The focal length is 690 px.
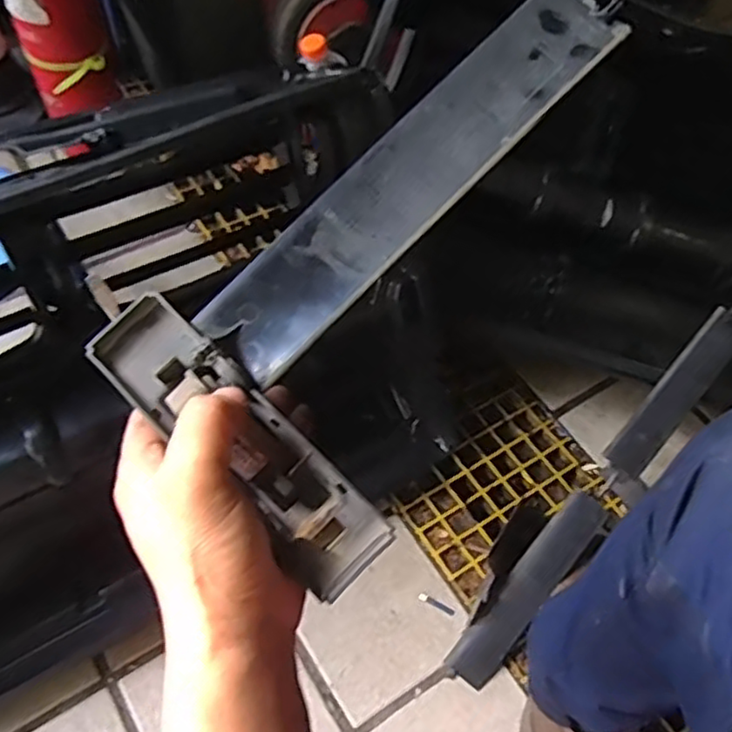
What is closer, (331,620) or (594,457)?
(331,620)

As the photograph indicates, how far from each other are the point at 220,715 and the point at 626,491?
2.843ft

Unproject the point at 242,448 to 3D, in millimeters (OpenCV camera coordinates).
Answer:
(-60, 40, 335)

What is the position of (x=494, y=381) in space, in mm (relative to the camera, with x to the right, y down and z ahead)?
(204, 25, 1097)

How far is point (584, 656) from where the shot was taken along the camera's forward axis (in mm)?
617

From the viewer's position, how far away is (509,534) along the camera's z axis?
91.0cm

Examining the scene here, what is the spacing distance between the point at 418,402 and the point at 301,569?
2.295 feet

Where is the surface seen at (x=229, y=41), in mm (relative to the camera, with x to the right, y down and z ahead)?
(-265, -630, 1366)

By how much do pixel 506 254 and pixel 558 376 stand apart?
0.223 meters

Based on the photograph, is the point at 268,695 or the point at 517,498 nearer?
the point at 268,695

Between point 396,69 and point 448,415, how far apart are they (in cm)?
60.2

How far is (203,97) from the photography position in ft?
2.525

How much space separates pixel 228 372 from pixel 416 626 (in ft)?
2.143

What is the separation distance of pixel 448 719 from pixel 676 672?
0.410 m

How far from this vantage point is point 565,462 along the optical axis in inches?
40.94

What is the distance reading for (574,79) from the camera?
0.380 metres

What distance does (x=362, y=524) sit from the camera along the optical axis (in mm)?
329

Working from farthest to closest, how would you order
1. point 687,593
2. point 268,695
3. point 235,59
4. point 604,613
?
point 235,59
point 604,613
point 687,593
point 268,695

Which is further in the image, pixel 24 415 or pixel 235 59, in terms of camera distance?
pixel 235 59

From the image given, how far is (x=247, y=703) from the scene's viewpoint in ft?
0.872

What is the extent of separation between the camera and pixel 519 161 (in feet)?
3.237

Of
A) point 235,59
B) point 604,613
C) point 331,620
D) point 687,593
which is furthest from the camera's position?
point 235,59

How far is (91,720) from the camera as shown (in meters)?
0.787
